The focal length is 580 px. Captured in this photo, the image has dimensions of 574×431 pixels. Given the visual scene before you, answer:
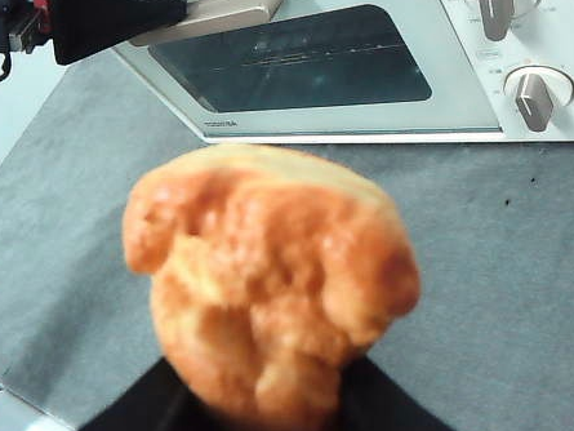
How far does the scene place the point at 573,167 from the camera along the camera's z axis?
1.265 ft

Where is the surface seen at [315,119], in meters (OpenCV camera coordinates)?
(0.023, -0.079, 0.477)

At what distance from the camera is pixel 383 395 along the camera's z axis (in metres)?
0.089

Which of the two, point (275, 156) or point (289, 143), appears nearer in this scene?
point (275, 156)

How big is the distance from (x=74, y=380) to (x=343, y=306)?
1.682 feet

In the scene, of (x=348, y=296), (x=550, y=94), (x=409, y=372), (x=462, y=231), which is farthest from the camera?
(x=462, y=231)

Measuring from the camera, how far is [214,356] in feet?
0.275

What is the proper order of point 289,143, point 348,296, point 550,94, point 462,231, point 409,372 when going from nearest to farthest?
point 348,296
point 550,94
point 409,372
point 462,231
point 289,143

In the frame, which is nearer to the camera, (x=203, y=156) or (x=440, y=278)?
(x=203, y=156)

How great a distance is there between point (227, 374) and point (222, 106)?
45.9 cm

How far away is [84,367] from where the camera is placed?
0.536m

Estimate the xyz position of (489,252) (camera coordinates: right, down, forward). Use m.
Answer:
(0.131, 0.024, 0.386)

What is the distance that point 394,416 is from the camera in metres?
0.083

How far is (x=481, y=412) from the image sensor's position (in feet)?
1.105

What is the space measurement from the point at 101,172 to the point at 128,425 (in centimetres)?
67.1

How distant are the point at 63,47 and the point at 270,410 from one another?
1.190ft

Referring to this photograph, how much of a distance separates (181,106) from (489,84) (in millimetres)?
296

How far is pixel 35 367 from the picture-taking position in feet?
1.882

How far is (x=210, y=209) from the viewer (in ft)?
0.285

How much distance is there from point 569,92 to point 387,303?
292 millimetres

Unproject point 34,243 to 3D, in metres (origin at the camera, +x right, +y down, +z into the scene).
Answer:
(-0.312, 0.034, 0.707)

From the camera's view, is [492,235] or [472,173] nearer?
[492,235]

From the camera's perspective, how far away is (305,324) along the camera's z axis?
3.33 inches
